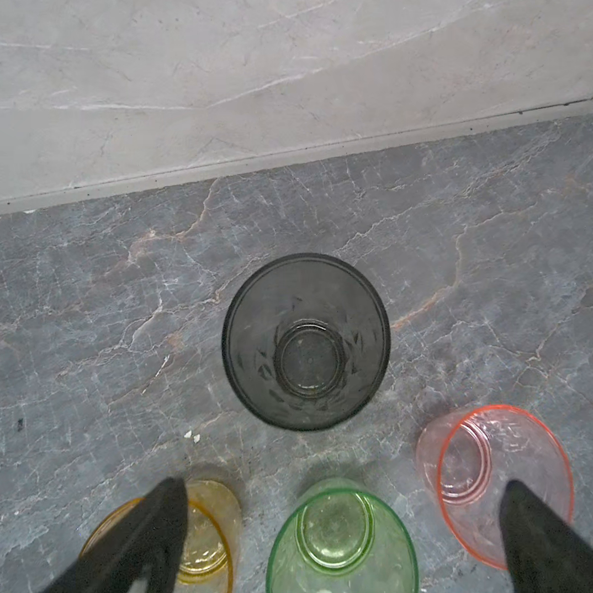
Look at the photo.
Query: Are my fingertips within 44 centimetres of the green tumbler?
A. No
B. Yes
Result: B
